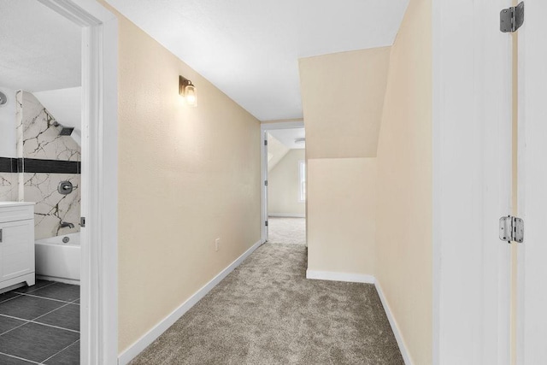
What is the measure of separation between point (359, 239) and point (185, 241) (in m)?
1.77

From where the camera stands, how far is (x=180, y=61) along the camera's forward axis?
2.12 metres

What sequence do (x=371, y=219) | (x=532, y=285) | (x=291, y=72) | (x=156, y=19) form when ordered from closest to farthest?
1. (x=532, y=285)
2. (x=156, y=19)
3. (x=291, y=72)
4. (x=371, y=219)

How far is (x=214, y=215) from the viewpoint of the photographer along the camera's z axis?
8.86 ft

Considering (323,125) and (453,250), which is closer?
(453,250)

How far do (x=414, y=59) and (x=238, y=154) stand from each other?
234 cm

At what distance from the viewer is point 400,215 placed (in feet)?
5.62

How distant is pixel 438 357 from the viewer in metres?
1.06

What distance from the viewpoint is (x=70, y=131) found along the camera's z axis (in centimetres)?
342

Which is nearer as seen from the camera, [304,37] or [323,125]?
[304,37]

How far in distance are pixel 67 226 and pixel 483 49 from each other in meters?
4.38

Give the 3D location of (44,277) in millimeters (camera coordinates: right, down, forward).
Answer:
(-2510, 1042, 2920)

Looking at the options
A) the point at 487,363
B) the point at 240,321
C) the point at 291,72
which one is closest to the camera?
the point at 487,363

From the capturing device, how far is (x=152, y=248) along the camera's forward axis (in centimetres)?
182

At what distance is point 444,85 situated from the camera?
3.35 feet

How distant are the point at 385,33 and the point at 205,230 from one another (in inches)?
84.3

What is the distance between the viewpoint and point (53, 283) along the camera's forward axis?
2.83m

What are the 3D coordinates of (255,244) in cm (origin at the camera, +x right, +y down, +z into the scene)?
(-28, 94, 401)

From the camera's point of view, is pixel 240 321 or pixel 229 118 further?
pixel 229 118

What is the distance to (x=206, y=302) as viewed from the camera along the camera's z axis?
2334 millimetres

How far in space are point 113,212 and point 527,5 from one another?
194cm

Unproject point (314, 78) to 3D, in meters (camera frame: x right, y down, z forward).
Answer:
(0.35, -0.89, 2.26)

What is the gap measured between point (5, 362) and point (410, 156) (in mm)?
2638
